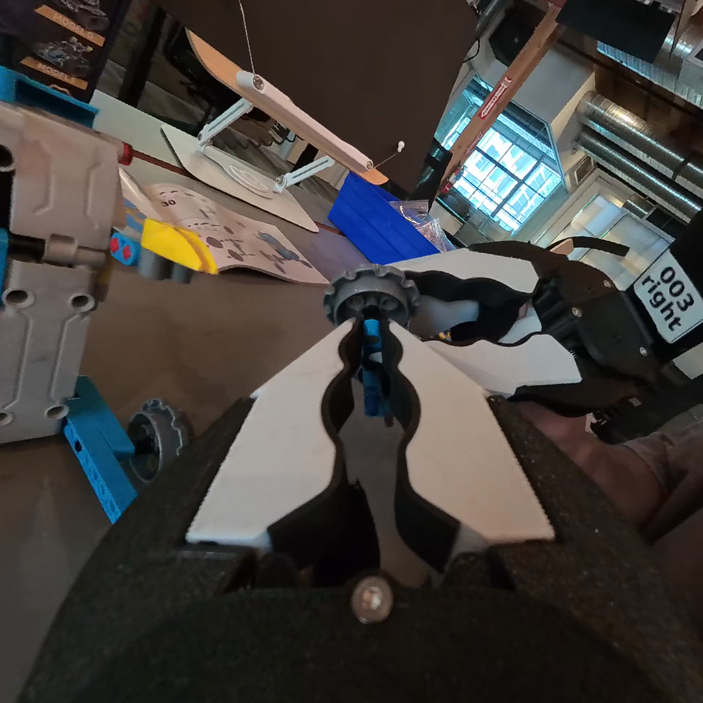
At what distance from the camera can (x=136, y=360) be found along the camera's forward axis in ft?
0.737

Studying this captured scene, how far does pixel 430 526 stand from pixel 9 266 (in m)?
0.138

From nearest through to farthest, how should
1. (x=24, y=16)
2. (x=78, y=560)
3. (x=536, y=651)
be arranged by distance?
(x=536, y=651), (x=78, y=560), (x=24, y=16)

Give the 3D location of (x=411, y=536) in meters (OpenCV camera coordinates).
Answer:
(0.013, 0.038, 0.075)

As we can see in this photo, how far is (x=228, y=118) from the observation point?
19.83 inches

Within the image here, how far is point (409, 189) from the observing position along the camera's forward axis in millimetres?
655

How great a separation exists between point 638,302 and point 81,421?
0.277 metres

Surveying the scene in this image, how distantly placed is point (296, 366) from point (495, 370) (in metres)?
0.087

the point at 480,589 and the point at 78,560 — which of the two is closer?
the point at 480,589

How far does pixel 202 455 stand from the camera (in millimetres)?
80

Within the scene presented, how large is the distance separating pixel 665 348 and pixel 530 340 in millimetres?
88

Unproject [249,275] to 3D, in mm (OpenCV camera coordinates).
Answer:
(-99, -74, 382)

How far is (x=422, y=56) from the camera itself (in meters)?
0.564

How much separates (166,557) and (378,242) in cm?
68.1

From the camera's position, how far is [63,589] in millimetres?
135

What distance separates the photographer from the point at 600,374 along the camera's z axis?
0.171 meters

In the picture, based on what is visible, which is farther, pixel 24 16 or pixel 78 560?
pixel 24 16

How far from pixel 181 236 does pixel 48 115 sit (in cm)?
5.8

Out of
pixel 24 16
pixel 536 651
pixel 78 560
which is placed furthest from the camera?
pixel 24 16

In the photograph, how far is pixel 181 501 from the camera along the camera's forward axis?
0.232 feet

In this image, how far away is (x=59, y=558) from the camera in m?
0.140

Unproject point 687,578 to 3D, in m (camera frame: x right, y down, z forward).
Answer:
(0.223, 0.150, 0.229)
